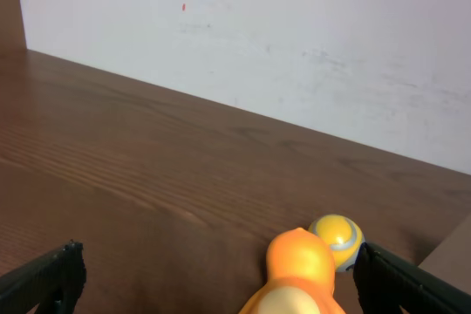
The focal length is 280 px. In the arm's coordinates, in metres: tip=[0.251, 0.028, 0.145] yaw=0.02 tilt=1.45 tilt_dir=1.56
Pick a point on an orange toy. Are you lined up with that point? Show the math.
Orange toy: pixel (296, 292)
Going straight down, the gripper lands: below the picture
Error right in the picture ≈ 0.082 m
Error up in the picture ≈ 0.054 m
Picture right, in the arm's axes = (cos(yaw), sin(yaw)) = (cos(0.02), sin(0.02)) = (1.000, 0.020)
Picture up, in the arm's axes = (-sin(yaw), cos(yaw)) = (-0.020, 1.000)
Move = error right × picture right + error up × picture up = 0.082 × (1.000, 0.020) + 0.054 × (-0.020, 1.000) = (0.081, 0.056) m
Goal = tip + move = (0.251, 0.028) + (0.081, 0.056) = (0.332, 0.084) m
Length of the move = √(0.081² + 0.056²) = 0.098 m
Lined up (within 0.02 m)? 0.098 ≥ 0.02, so no
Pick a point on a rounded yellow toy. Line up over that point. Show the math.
Rounded yellow toy: pixel (338, 231)
Going straight down, the gripper lands: below the picture
Error right in the picture ≈ 0.150 m
Error up in the picture ≈ 0.133 m
Picture right, in the arm's axes = (cos(yaw), sin(yaw)) = (cos(0.02), sin(0.02)) = (1.000, 0.020)
Picture up, in the arm's axes = (-sin(yaw), cos(yaw)) = (-0.020, 1.000)
Move = error right × picture right + error up × picture up = 0.150 × (1.000, 0.020) + 0.133 × (-0.020, 1.000) = (0.147, 0.136) m
Goal = tip + move = (0.251, 0.028) + (0.147, 0.136) = (0.398, 0.164) m
Length of the move = √(0.147² + 0.136²) = 0.200 m
Lined up to begin with (within 0.02 m)? 0.200 ≥ 0.02, so no
